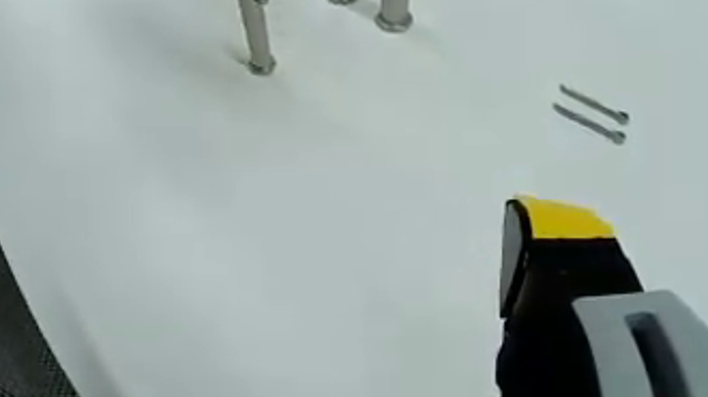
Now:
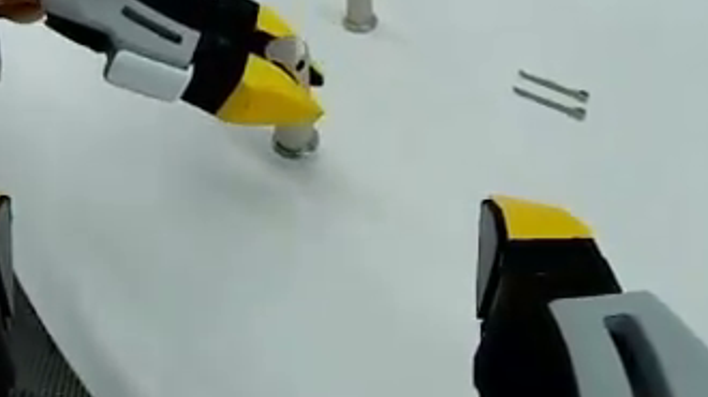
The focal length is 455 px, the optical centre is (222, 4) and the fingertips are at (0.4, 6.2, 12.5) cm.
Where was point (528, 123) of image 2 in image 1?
[566, 142]
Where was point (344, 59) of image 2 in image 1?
[376, 57]
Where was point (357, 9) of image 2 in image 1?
[392, 7]
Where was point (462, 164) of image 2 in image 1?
[496, 176]
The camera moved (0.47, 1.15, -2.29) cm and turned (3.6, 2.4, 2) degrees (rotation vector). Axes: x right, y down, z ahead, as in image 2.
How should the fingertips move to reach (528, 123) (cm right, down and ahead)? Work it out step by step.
Same point in image 1: (566, 142)
Lens distortion: too large to triangulate
Depth by eye ≈ 21.8 cm
Right of the camera ≈ 18.1 cm
Down from the camera ≈ 7.0 cm
Offset = (right, down, depth) - fingertips = (18.1, 7.0, 21.8) - (0.4, 6.2, 12.5) = (17.7, 0.8, 9.3) cm
If I closed now, would that point be between the fingertips? no
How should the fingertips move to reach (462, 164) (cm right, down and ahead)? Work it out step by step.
Same point in image 1: (496, 176)
Lens distortion: too large to triangulate
Depth by eye ≈ 21.0 cm
Right of the camera ≈ 12.9 cm
Down from the camera ≈ 8.6 cm
Offset = (right, down, depth) - fingertips = (12.9, 8.6, 21.0) - (0.4, 6.2, 12.5) = (12.5, 2.4, 8.5) cm
If I closed now, would that point be between the fingertips? no
